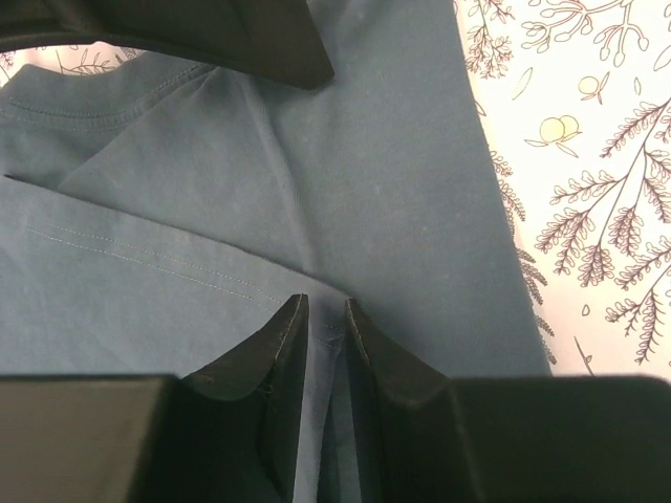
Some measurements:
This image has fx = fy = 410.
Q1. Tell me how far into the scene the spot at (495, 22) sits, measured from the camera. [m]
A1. Around 0.162 m

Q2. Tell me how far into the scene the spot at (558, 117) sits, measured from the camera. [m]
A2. Around 0.154 m

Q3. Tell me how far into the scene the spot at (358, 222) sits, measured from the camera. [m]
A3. Around 0.167 m

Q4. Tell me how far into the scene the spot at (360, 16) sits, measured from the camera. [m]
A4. Around 0.168 m

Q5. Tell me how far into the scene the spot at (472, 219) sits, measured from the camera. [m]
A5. Around 0.155 m

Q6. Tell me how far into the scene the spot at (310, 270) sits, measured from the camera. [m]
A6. Around 0.169 m

